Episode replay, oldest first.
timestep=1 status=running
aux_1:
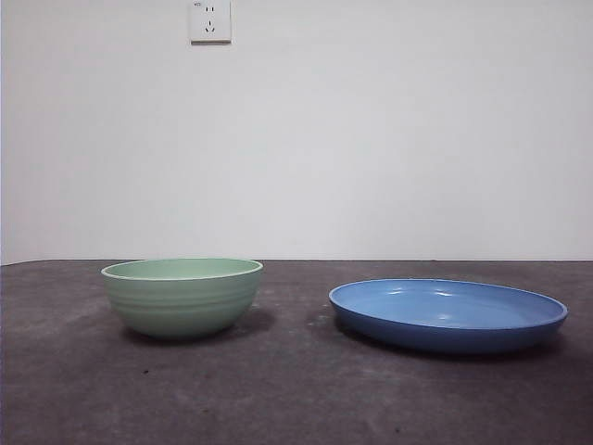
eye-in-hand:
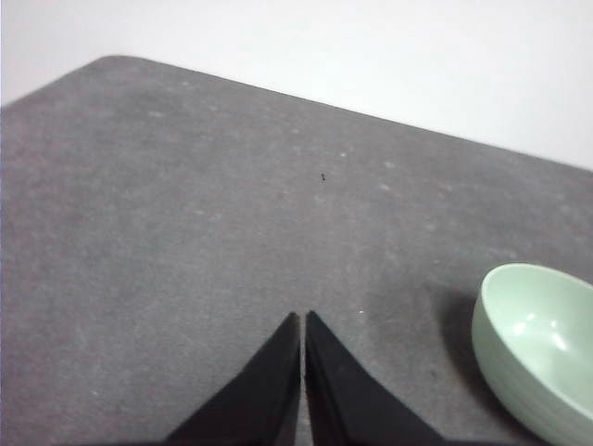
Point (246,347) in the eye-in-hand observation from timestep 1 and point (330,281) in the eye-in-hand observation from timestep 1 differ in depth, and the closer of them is point (246,347) in the eye-in-hand observation from timestep 1.
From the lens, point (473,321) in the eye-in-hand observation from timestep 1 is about 27 cm away.
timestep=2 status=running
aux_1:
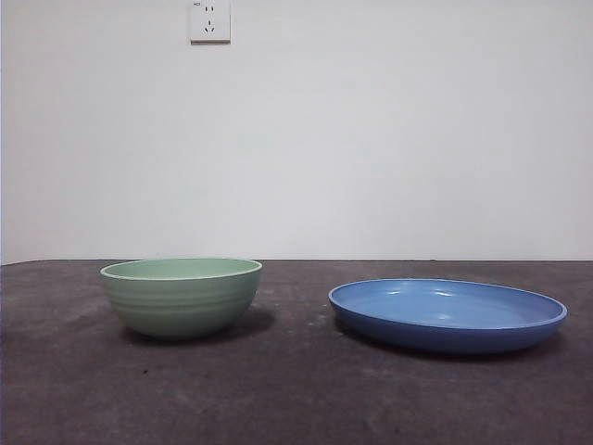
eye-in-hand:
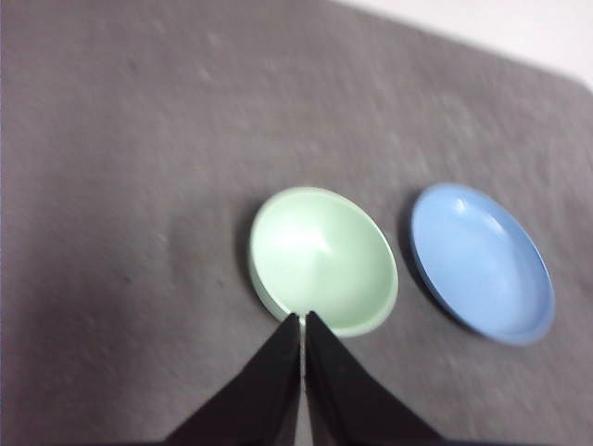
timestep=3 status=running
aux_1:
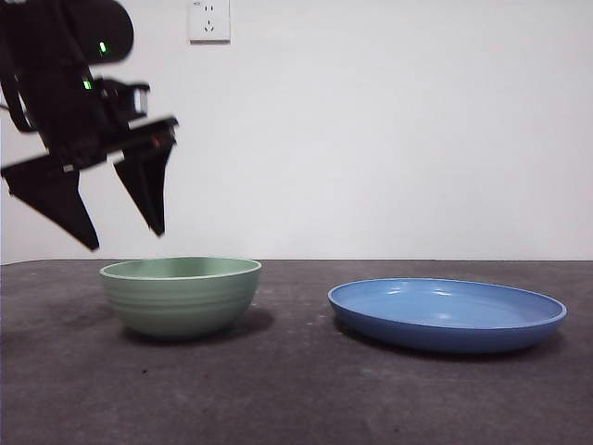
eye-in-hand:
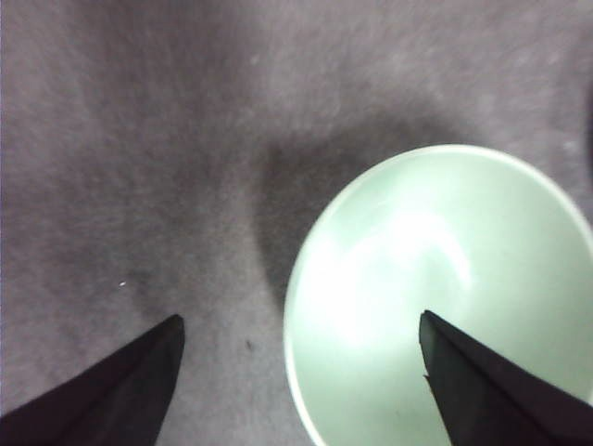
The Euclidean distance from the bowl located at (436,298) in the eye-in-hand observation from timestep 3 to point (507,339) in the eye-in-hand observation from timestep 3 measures 4 cm.
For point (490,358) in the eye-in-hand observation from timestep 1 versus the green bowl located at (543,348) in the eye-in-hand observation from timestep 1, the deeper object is the green bowl located at (543,348) in the eye-in-hand observation from timestep 1.
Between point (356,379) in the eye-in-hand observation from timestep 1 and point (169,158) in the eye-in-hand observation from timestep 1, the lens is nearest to point (356,379) in the eye-in-hand observation from timestep 1.
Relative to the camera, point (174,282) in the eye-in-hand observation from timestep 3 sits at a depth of 19 cm.
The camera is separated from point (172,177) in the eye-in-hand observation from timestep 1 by 40 cm.
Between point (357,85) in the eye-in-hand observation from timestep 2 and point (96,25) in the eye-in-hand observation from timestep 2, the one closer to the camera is point (96,25) in the eye-in-hand observation from timestep 2.
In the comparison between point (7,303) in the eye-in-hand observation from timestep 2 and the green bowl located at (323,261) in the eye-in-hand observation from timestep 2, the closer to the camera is point (7,303) in the eye-in-hand observation from timestep 2.
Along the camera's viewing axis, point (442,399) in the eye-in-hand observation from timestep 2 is 39 cm out.
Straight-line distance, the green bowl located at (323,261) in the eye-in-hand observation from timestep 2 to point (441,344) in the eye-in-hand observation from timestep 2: 15 cm.
